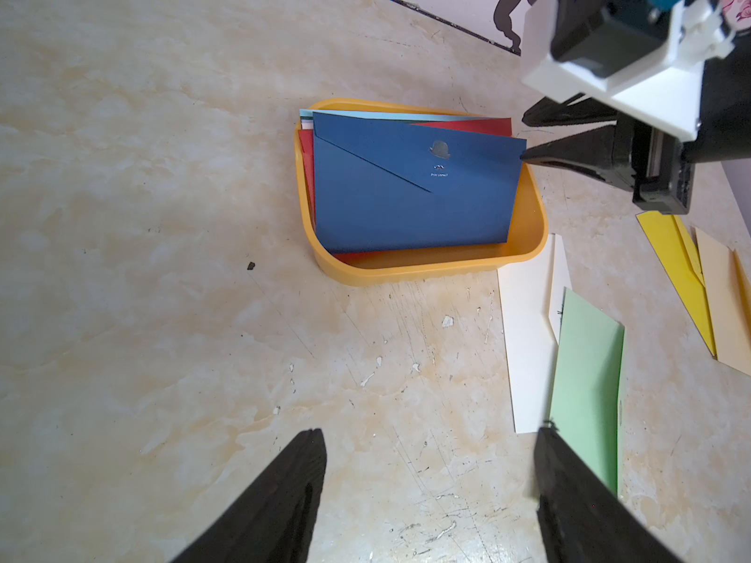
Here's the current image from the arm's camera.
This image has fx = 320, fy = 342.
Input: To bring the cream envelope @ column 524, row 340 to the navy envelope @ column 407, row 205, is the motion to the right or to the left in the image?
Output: Left
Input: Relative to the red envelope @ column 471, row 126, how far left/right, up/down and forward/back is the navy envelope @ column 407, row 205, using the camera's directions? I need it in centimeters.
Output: Left: 6.3 centimeters, down: 7.9 centimeters and back: 2.4 centimeters
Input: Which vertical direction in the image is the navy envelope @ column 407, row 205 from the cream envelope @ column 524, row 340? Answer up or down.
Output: Up
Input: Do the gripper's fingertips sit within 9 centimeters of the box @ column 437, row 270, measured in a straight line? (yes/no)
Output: No
